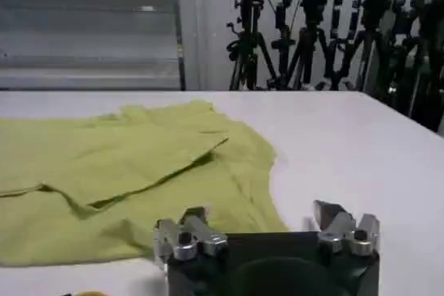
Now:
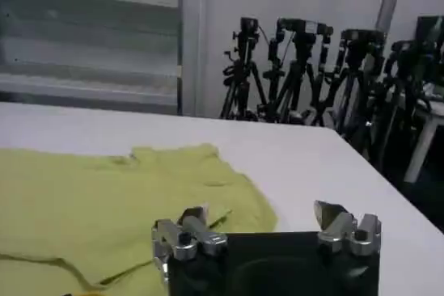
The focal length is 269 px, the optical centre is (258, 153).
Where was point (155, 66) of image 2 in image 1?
[153, 49]
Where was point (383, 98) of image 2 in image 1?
[403, 63]
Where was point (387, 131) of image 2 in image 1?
[412, 97]
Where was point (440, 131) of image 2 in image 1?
out of view
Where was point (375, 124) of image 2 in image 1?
[396, 91]
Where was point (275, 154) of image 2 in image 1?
[302, 121]
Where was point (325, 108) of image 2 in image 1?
[340, 79]
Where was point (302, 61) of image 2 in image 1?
[313, 27]
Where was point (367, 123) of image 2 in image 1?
[390, 89]
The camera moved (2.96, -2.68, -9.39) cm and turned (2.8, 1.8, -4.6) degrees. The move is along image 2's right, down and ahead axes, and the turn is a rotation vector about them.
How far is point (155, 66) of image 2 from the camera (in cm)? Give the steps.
In image 1: (153, 49)
Lens distortion: small
With the camera's turn undone = (153, 49) rotated by (-2.8, -1.8, 4.6) degrees = (153, 54)
Disparity in y = 54 - 66 = -12 px
Pixels from centre = 54 - 153 = -99 px
Depth = (focal length * move down - pixels from centre * move ahead) / disparity = (269 * (-2.68) - (-99) * (-9.39)) / (-12) = (-720.92 - 929.61) / (-12) = -1650.53 / (-12) = 137.5 cm
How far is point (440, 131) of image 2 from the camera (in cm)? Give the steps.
In image 1: out of view, so can't triangulate
Depth by eye ≈ 139.6 cm
